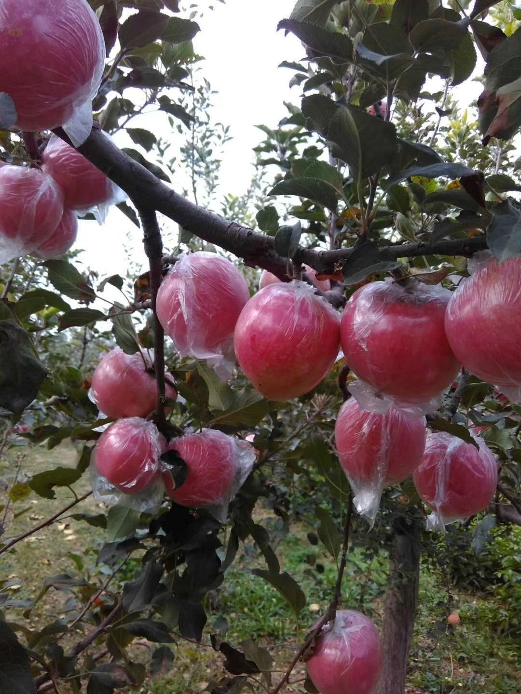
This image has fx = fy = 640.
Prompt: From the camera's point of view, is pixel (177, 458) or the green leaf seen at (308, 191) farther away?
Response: pixel (177, 458)

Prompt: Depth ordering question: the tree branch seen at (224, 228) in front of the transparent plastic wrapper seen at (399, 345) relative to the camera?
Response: no

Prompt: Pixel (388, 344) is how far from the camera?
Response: around 46.0 centimetres

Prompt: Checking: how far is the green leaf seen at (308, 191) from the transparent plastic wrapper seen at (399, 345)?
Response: around 14.7 centimetres

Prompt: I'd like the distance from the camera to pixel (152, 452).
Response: around 70.7 centimetres

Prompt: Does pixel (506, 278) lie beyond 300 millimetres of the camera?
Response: yes

